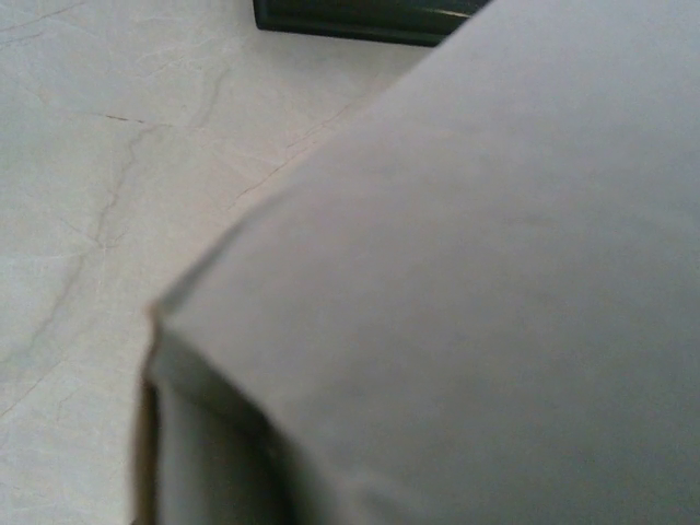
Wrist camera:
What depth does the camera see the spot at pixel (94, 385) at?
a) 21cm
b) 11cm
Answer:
a
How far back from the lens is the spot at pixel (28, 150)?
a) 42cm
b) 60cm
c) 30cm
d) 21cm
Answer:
d
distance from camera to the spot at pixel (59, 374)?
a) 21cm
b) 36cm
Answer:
a
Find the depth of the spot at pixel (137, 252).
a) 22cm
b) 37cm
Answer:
a
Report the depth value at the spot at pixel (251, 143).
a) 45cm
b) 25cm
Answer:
b
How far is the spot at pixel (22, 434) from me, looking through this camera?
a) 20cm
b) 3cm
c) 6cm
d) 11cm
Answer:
a
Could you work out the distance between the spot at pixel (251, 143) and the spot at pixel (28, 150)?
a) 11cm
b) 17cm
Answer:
a
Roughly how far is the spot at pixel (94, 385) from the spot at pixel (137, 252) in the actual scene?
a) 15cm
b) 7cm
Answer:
b
